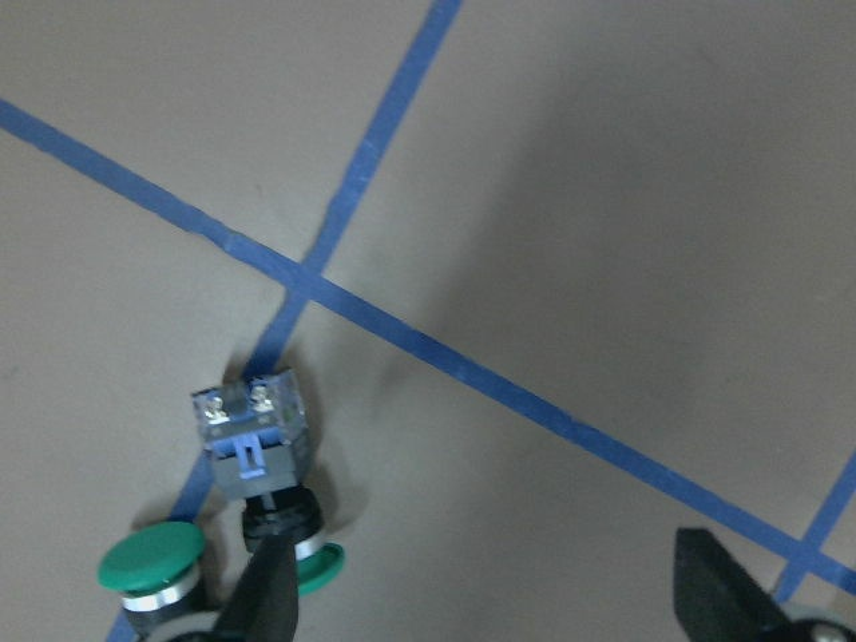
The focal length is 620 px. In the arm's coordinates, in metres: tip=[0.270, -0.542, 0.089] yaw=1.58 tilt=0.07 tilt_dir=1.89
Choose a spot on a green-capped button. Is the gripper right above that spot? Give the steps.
Green-capped button: at (150, 558)
Going straight down, the gripper lands at: (448, 440)
Offset right in the image ≈ -0.113 m
Offset up in the image ≈ -0.033 m
Image right, in the arm's axes = (cos(yaw), sin(yaw)) = (cos(1.58), sin(1.58)) = (-0.009, 1.000)
Image up, in the arm's axes = (-sin(yaw), cos(yaw)) = (-1.000, -0.009)
Move = offset right * image right + offset up * image up = -0.113 * (-0.009, 1.000) + (-0.033) * (-1.000, -0.009) = (0.034, -0.113) m
New position = tip + move = (0.270, -0.542) + (0.034, -0.113) = (0.304, -0.655) m
Length of the move = sqrt(0.034^2 + (-0.113)^2) = 0.118 m
Lined up (within 0.02 m)? 0.118 >= 0.02, so no
